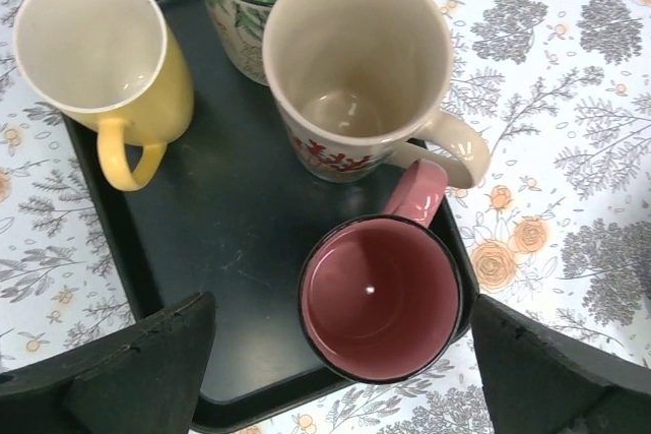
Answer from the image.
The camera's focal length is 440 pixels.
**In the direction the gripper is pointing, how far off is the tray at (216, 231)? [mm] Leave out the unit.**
144

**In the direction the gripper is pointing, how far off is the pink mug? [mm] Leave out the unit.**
115

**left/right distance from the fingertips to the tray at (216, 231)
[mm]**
98 left

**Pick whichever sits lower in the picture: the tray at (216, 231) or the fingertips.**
the fingertips

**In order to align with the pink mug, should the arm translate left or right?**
right

